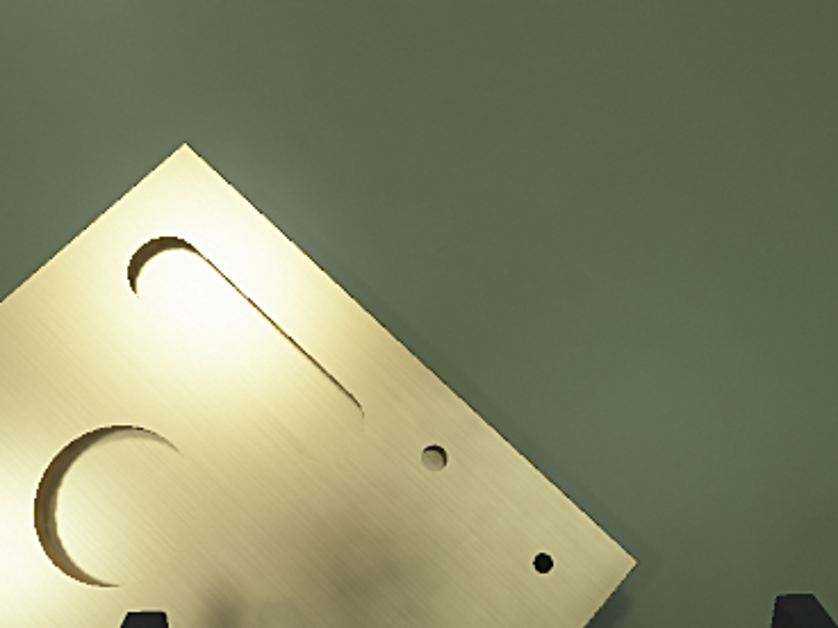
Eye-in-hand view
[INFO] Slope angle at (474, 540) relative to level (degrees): 0 deg
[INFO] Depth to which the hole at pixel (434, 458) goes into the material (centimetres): 1 centimeter
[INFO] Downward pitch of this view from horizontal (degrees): 73 deg
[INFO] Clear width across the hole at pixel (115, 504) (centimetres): 3 centimeters
